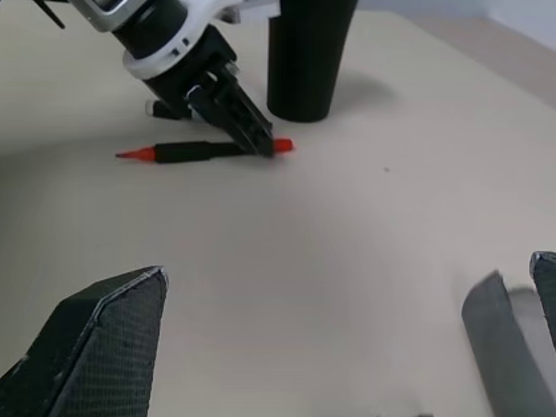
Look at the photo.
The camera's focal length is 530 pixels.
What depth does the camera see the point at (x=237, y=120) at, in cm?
39.7cm.
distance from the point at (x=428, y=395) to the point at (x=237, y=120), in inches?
About 9.4in.
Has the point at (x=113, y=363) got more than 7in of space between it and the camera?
no
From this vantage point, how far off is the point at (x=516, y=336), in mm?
That's 241mm.
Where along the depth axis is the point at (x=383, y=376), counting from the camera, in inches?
10.1in, roughly.
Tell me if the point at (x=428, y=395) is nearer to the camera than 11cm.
no
